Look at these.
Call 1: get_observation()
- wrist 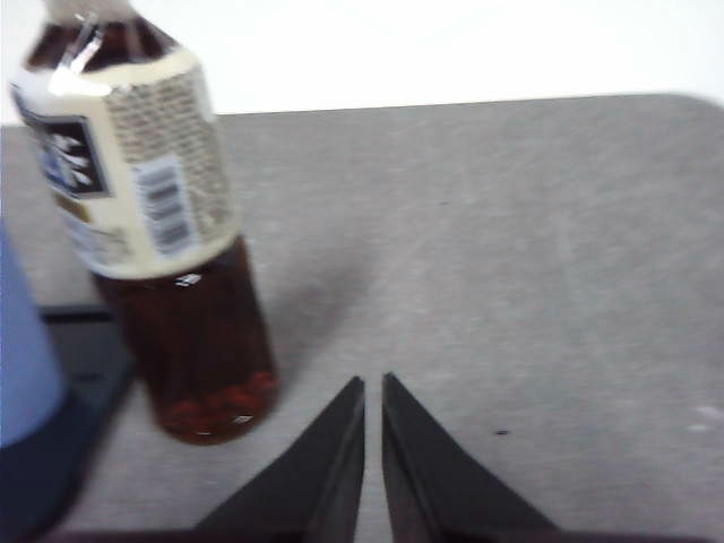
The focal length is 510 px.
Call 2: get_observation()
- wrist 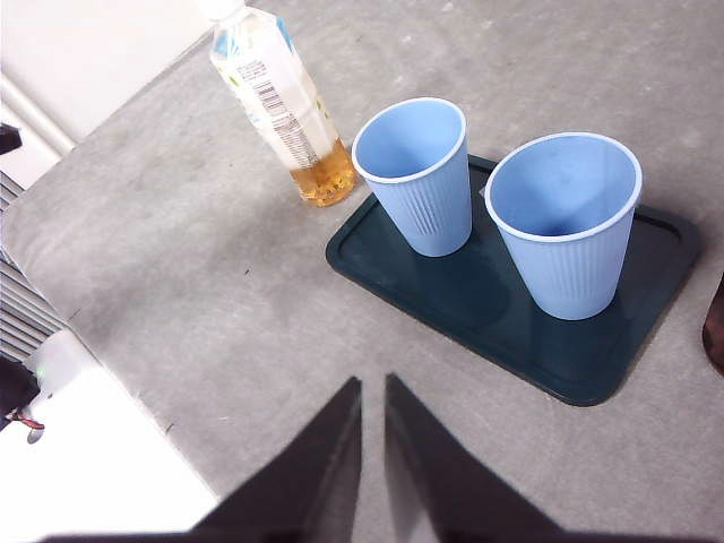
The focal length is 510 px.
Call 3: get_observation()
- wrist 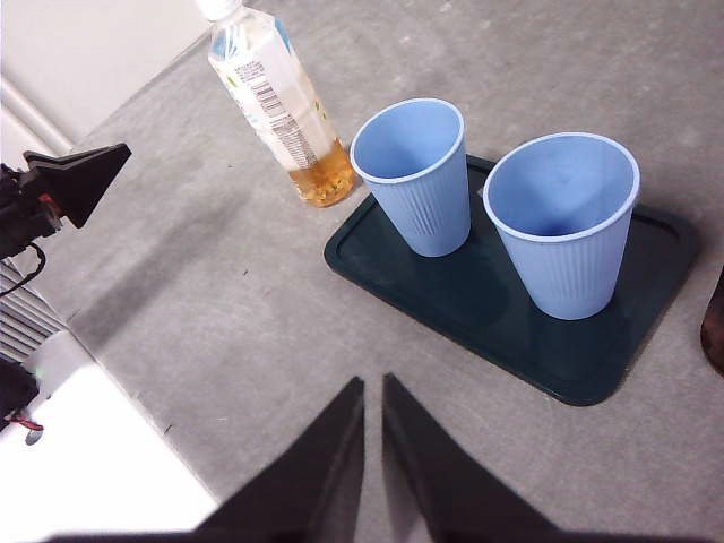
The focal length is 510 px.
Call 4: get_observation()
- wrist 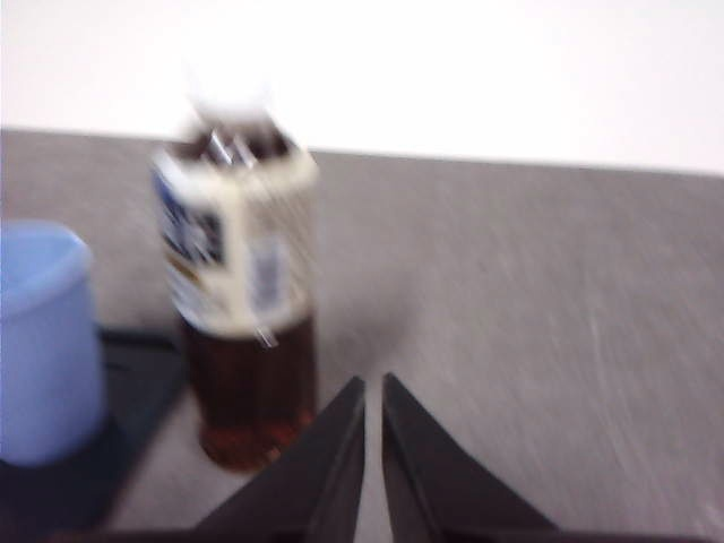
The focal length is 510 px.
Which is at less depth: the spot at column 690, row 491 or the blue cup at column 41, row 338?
The blue cup at column 41, row 338 is the nearer one.
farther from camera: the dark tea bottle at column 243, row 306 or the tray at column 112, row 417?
The tray is the farther one.
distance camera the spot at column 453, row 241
That's 49.9 centimeters.
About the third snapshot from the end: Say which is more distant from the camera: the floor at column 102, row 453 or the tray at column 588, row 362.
The floor sits farther back.
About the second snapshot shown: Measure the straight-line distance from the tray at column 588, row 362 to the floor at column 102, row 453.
Approximately 39.6 centimeters.
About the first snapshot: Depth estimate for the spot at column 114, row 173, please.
Roughly 17.5 centimeters from the viewpoint.
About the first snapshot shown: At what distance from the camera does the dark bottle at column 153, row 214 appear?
Depth: 18.7 centimeters.
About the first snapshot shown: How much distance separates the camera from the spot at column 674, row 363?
About 28.2 centimeters from the camera.
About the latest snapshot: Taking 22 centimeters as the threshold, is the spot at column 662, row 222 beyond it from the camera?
yes
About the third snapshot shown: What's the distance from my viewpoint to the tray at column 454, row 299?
The depth is 39.7 centimeters.
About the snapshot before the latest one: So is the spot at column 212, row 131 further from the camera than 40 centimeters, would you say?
yes
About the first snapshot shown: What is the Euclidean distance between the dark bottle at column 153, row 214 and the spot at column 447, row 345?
I'd say 18.2 centimeters.
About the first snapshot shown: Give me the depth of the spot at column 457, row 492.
I'd estimate 7.3 centimeters.
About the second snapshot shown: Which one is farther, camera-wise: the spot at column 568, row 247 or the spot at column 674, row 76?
The spot at column 674, row 76 is further.
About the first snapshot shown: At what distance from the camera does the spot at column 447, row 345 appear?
30.2 centimeters.
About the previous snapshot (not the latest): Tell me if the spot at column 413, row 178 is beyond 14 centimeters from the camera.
yes
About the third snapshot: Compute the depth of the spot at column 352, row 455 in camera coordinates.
The spot at column 352, row 455 sits about 9.3 centimeters away.
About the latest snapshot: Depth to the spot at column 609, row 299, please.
That's 42.6 centimeters.
